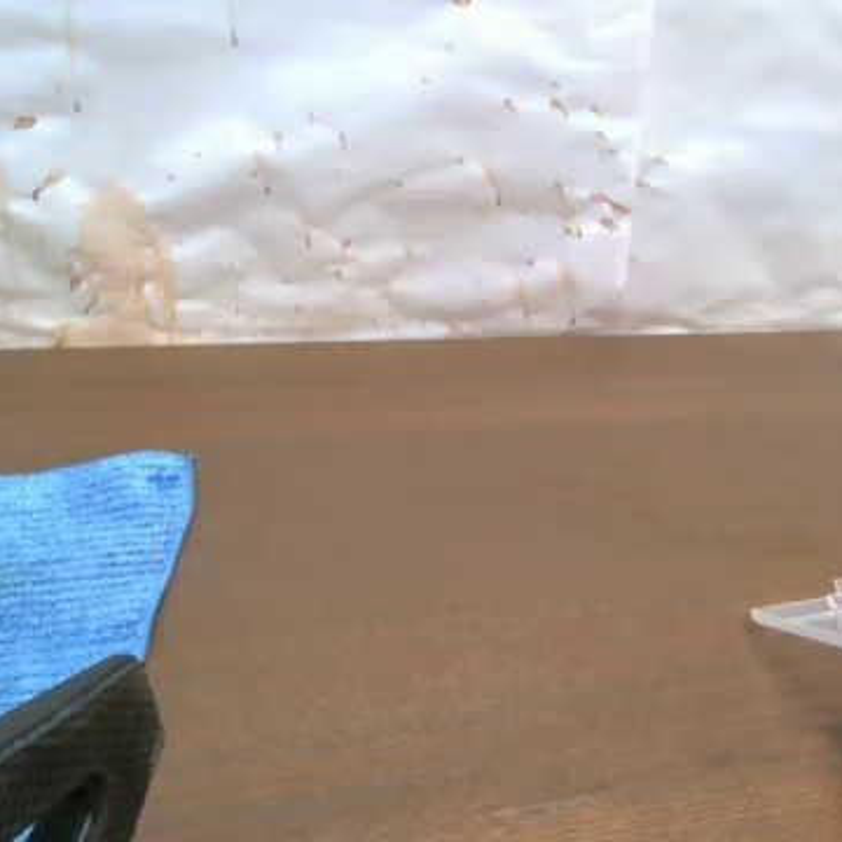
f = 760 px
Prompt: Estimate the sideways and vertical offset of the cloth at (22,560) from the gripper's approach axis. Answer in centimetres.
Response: left by 24.5 cm / down by 14.5 cm

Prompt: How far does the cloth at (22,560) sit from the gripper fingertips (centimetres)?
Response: 35.2 cm

